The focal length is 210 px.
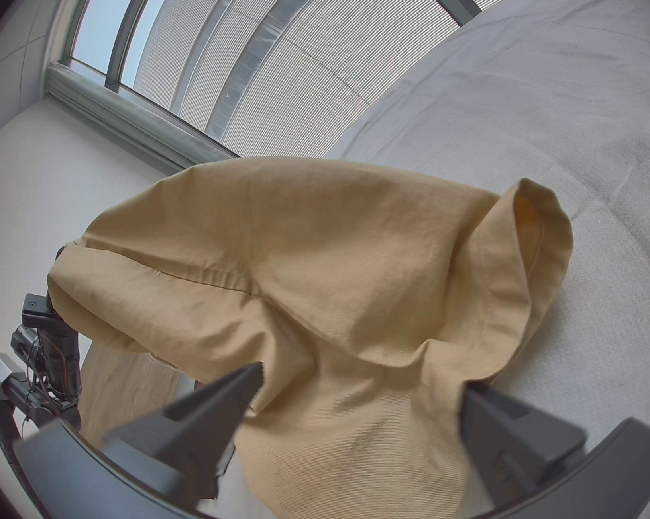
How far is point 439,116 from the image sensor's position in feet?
0.72

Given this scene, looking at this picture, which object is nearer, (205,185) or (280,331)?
(280,331)

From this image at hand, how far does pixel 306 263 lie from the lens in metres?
0.12

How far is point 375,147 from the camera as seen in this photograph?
1.183 feet

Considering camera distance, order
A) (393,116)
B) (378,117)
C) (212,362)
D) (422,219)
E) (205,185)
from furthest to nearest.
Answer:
1. (378,117)
2. (393,116)
3. (205,185)
4. (212,362)
5. (422,219)

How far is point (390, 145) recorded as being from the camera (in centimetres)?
30.3

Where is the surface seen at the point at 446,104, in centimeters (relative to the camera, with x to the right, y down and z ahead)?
(16.8, -22.2, 21.9)

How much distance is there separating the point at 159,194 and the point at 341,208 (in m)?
0.18

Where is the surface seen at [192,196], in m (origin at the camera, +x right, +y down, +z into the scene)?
(-0.114, -0.053, 0.157)

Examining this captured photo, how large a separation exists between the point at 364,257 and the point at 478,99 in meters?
0.25

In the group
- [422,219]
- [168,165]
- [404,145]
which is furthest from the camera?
[168,165]

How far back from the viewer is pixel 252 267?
0.16m

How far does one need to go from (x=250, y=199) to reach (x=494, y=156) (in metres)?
0.19

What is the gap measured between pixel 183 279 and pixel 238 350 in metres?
0.09

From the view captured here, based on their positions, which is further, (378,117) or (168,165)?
(168,165)

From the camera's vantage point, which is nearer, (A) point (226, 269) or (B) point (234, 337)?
(B) point (234, 337)

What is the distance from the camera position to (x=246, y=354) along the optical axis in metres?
0.12

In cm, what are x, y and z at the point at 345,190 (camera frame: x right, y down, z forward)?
(1.0, -3.6, 10.5)

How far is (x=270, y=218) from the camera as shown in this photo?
0.14 m

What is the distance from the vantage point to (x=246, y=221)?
149 mm

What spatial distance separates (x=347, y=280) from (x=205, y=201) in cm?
13.5

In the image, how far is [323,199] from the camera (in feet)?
0.37

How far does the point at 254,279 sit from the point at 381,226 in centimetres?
10.6
